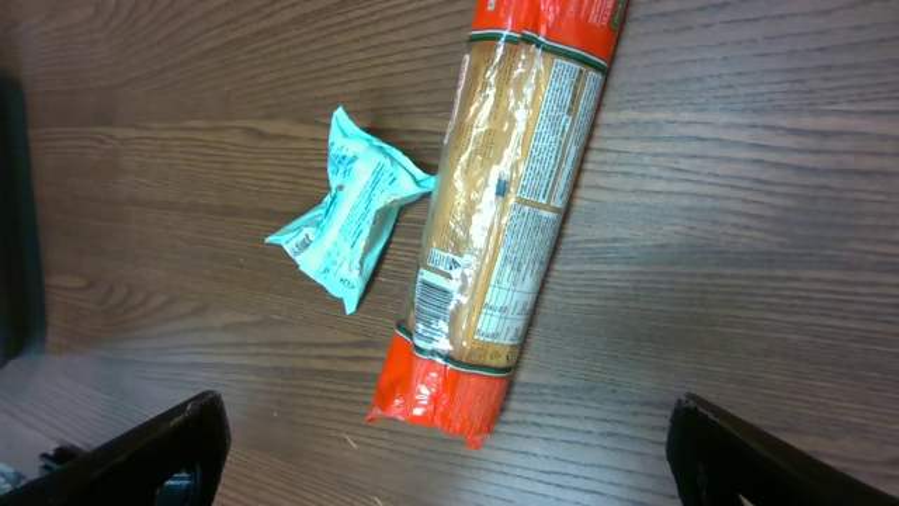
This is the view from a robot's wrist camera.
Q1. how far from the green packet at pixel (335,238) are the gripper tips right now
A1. Approximately 233 millimetres.

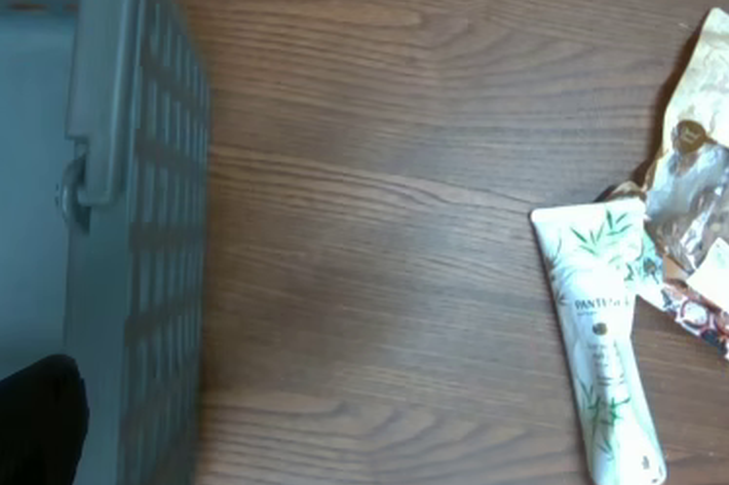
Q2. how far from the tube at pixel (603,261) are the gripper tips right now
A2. Approximately 361 millimetres.

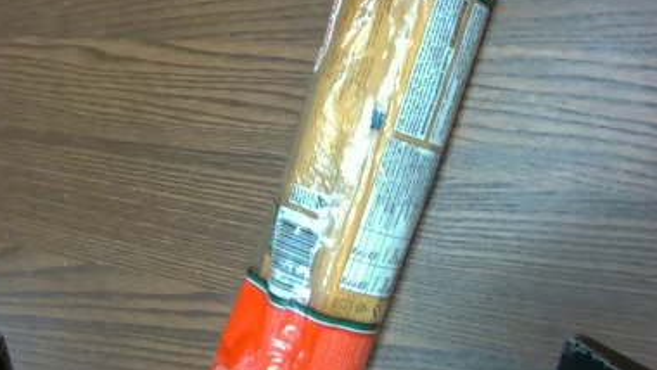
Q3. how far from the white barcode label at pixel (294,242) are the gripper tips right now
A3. Approximately 197 millimetres.

